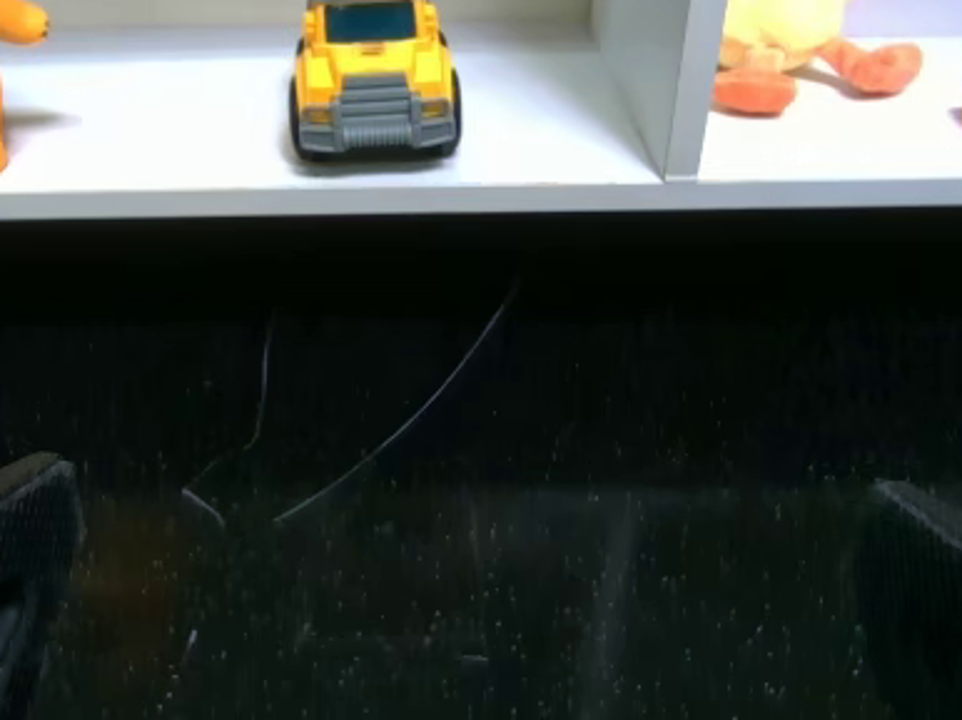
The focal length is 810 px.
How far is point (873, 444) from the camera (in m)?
0.310
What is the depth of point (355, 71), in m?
0.281
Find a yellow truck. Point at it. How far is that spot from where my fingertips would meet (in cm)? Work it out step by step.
Where the fingertips would meet: at (425, 572), depth ≈ 9.6 cm
Yellow truck: at (377, 98), depth ≈ 28.2 cm
Ahead = object depth - fingertip depth = 28.2 - 9.6 = 18.6 cm
Right of the fingertips ≈ -1.6 cm
Down from the fingertips ≈ -9.7 cm
Total distance = √(ahead² + right² + down²) = √(18.6² + (-1.6)² + (-9.7)²) = 21.0 cm
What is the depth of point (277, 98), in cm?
36.5
